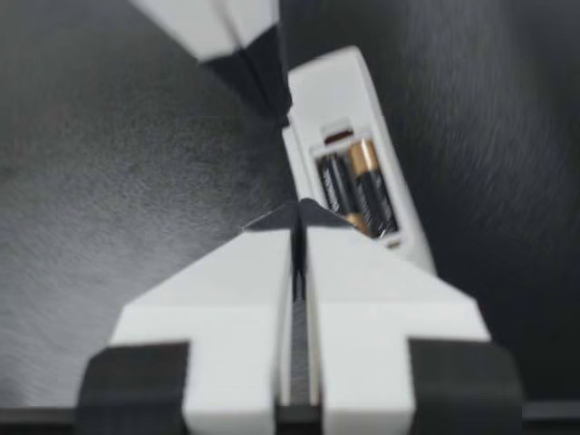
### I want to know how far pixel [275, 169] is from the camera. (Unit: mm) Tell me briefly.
Around 319 mm.

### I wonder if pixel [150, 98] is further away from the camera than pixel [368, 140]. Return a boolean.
true

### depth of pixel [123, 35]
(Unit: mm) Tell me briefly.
Roughly 383 mm from the viewpoint.

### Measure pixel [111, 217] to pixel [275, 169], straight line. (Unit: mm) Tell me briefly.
Looks like 103 mm.

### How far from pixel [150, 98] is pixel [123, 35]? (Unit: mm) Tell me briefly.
They're about 57 mm apart.

